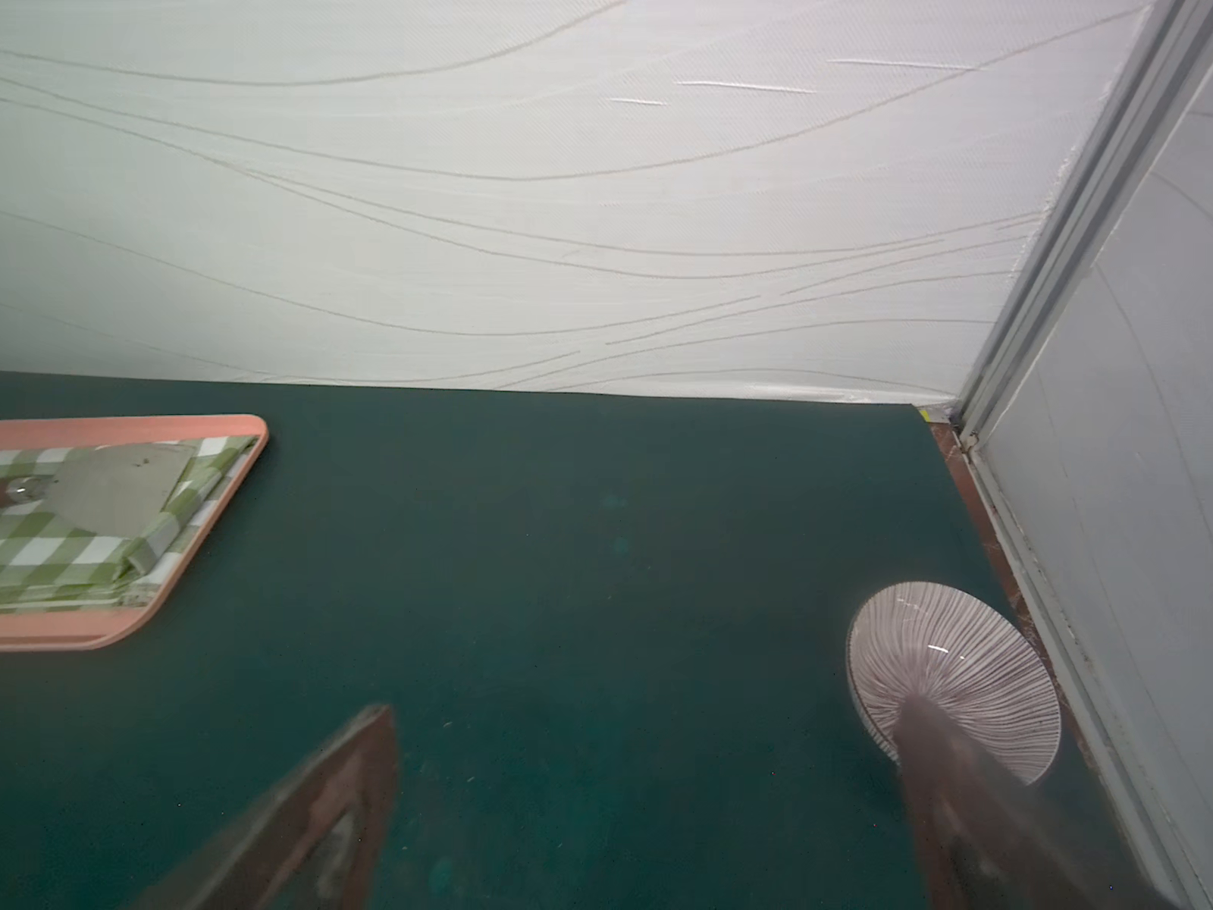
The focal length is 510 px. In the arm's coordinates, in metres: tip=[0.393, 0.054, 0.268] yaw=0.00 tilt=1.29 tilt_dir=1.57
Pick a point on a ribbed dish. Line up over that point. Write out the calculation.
Ribbed dish: pixel (950, 654)
Going straight down, the gripper lands: below the image
Gap right in the image ≈ 0.208 m
Gap up in the image ≈ 0.128 m
Image right, in the arm's axes = (cos(yaw), sin(yaw)) = (cos(0.00), sin(0.00)) = (1.000, 0.000)
Image up, in the arm's axes = (-sin(yaw), cos(yaw)) = (0.000, 1.000)
Move = gap right × image right + gap up × image up = 0.208 × (1.000, 0.000) + 0.128 × (0.000, 1.000) = (0.208, 0.128) m
Goal = tip + move = (0.393, 0.054) + (0.208, 0.128) = (0.601, 0.182) m
Length of the move = √(0.208² + 0.128²) = 0.244 m
Lined up already (within 0.02 m)? 0.244 ≥ 0.02, so no
